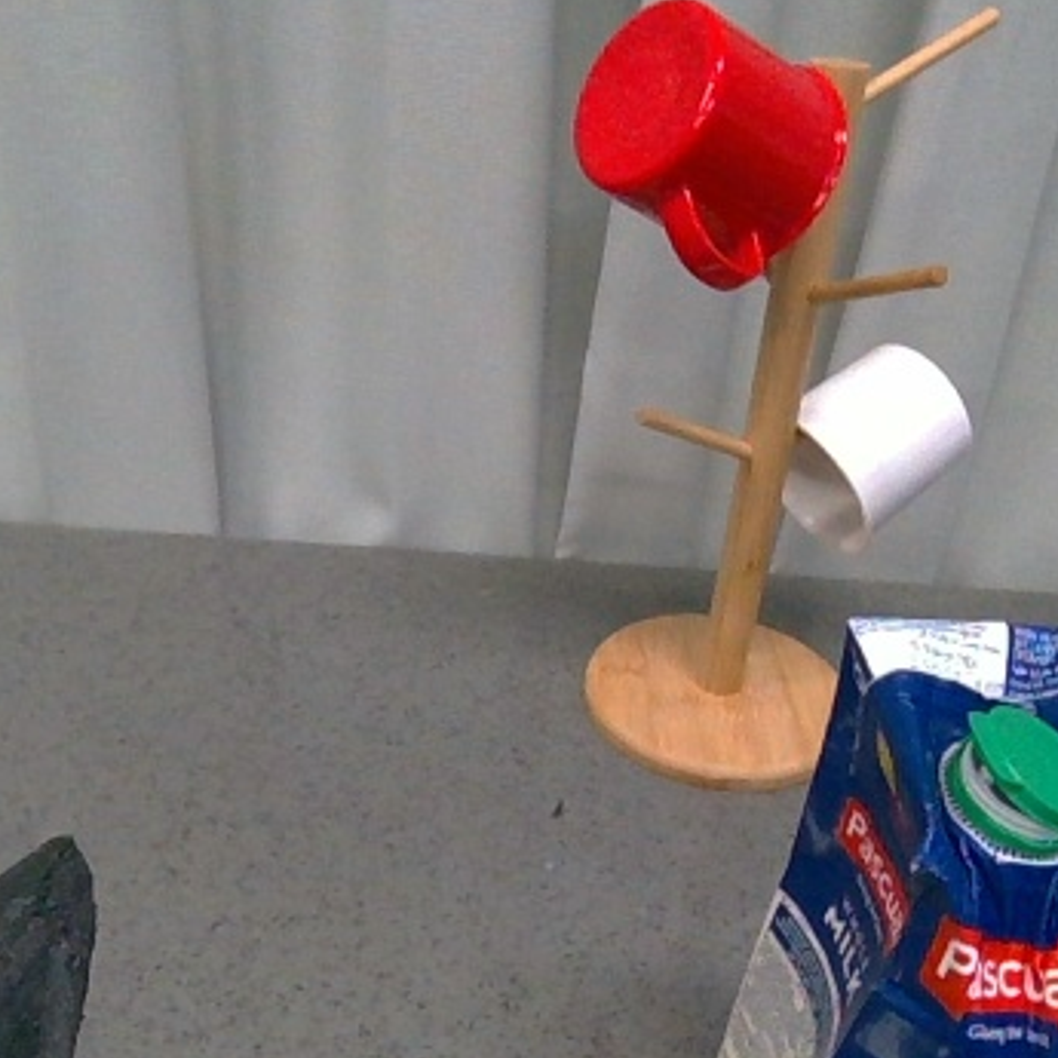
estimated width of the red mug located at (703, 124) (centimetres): 9
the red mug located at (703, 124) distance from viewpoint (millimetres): 391
